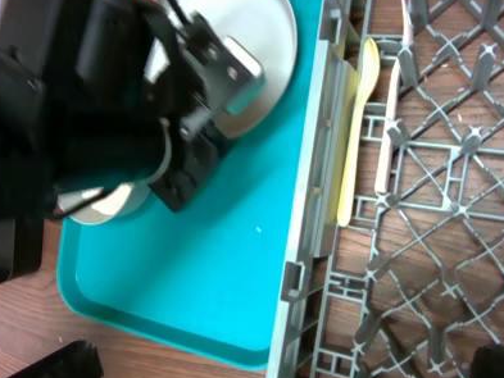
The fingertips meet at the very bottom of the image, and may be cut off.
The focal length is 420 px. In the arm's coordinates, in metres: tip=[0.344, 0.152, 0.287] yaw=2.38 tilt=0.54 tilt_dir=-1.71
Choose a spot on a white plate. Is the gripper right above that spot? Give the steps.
White plate: at (246, 10)
Where the gripper would land: (394, 254)
Error right in the picture ≈ -0.145 m
Error up in the picture ≈ 0.239 m
Picture right, in the arm's axes = (cos(yaw), sin(yaw)) = (cos(2.38), sin(2.38)) = (-0.724, 0.690)
Picture up, in the arm's axes = (-sin(yaw), cos(yaw)) = (-0.690, -0.724)
Move = error right · picture right + error up · picture up = -0.145 · (-0.724, 0.690) + 0.239 · (-0.690, -0.724) = (-0.060, -0.273) m
Goal = tip + move = (0.344, 0.152) + (-0.060, -0.273) = (0.284, -0.121) m
Length of the move = √((-0.060)² + (-0.273)²) = 0.280 m
Lined up (within 0.02 m)? 0.280 ≥ 0.02, so no
